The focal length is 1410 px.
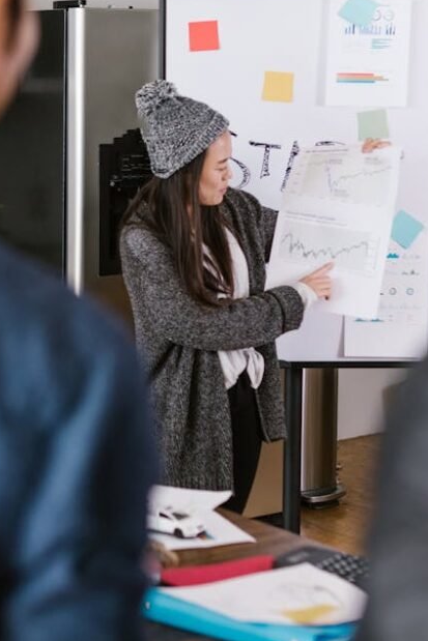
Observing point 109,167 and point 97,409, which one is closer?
point 97,409

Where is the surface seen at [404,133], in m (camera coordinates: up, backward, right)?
(0.49, -3.69, 0.50)

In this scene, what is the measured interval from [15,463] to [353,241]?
8.92 feet

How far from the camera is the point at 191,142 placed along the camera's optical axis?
10.5 feet

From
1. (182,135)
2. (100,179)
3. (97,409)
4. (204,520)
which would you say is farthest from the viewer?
(100,179)

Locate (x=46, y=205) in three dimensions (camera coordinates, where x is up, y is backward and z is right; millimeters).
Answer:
(347, -4270, -507)

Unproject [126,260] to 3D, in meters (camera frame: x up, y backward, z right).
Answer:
(0.14, -3.23, -0.20)

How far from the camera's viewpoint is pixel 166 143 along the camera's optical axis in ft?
10.6

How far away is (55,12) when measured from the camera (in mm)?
4192

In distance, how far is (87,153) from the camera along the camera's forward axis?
417 cm

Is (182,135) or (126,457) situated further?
(182,135)

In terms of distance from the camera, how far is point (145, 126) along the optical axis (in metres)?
3.30

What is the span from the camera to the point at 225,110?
12.3 feet

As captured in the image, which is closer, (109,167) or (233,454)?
(233,454)

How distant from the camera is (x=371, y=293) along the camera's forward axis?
3.63 m

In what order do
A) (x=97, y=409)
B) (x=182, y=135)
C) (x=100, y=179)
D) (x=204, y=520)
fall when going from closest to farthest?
(x=97, y=409) < (x=204, y=520) < (x=182, y=135) < (x=100, y=179)

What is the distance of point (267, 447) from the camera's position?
4.75 meters

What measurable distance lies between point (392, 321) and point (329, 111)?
58 cm

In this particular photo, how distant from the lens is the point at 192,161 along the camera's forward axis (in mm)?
3215

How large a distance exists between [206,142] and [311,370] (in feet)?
6.09

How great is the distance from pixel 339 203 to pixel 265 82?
1.29 feet

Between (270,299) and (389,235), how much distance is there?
1.68ft

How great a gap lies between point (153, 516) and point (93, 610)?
108 centimetres
